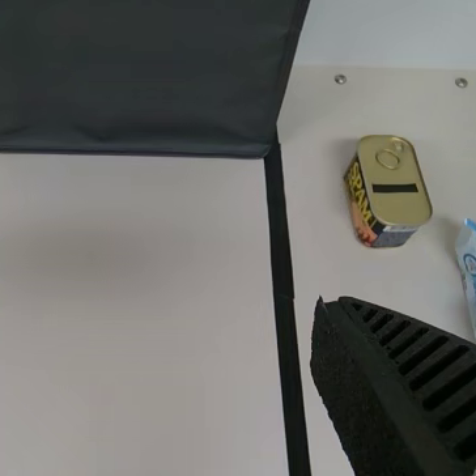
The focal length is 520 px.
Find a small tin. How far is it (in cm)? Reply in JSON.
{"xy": [386, 186], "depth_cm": 47.1}
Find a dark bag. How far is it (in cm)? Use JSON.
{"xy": [72, 59], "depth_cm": 43.8}
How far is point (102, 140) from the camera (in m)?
0.531
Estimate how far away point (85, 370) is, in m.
0.443
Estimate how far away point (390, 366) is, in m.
0.088
